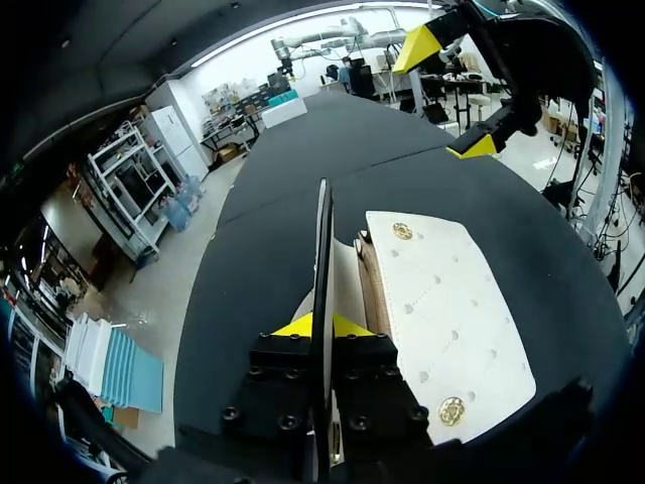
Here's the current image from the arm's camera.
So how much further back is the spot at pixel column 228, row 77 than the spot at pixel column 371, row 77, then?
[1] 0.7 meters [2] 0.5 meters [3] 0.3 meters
[1] 0.7 meters
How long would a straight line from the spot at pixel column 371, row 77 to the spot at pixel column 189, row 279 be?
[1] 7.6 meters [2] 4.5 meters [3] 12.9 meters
[2] 4.5 meters
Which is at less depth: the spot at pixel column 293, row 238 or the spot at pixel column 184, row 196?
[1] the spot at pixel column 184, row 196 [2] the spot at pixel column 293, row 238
[2] the spot at pixel column 293, row 238
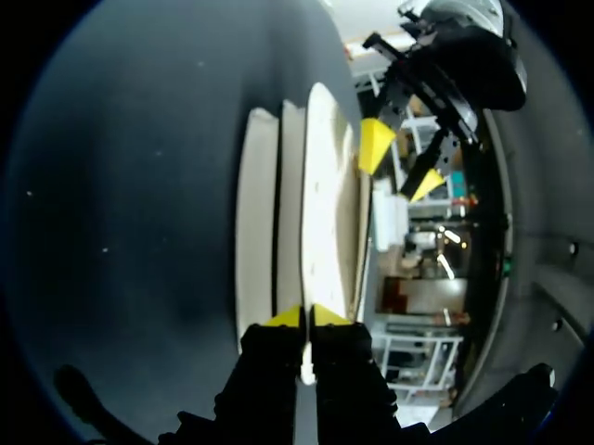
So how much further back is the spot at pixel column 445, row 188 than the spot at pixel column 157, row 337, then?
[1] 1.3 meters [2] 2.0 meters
[2] 2.0 meters
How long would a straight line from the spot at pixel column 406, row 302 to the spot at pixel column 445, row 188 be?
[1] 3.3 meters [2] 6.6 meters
[1] 3.3 meters
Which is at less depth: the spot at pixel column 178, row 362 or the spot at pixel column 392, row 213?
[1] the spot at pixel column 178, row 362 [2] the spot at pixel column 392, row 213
[1] the spot at pixel column 178, row 362
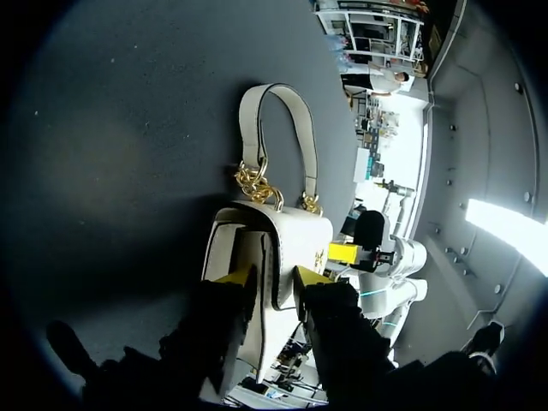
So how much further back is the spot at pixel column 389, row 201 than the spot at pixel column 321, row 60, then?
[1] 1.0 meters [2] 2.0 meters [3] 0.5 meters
[2] 2.0 meters
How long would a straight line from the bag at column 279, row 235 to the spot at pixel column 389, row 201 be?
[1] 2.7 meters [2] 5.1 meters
[1] 2.7 meters
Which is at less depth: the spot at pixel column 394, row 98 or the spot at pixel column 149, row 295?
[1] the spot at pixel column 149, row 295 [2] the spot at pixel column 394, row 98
[1] the spot at pixel column 149, row 295
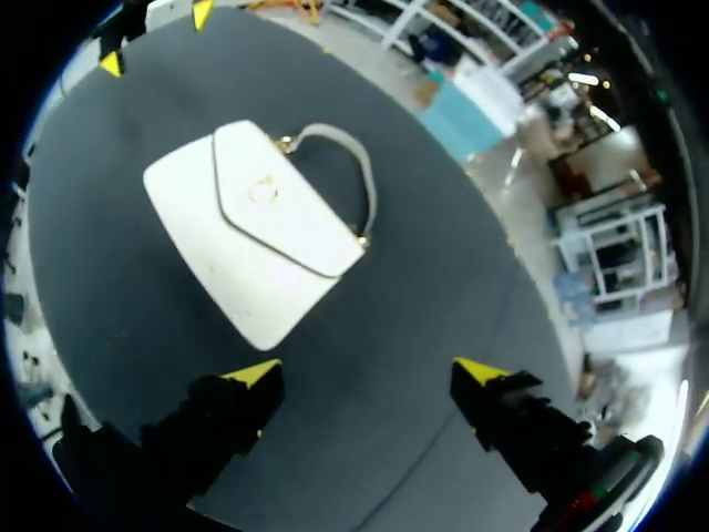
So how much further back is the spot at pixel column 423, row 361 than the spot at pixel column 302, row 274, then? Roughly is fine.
0.1 meters
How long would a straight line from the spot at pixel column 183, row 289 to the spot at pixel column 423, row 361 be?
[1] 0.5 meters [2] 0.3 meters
[2] 0.3 meters
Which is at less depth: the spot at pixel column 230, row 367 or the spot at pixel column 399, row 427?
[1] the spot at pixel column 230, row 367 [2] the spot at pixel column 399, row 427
[1] the spot at pixel column 230, row 367
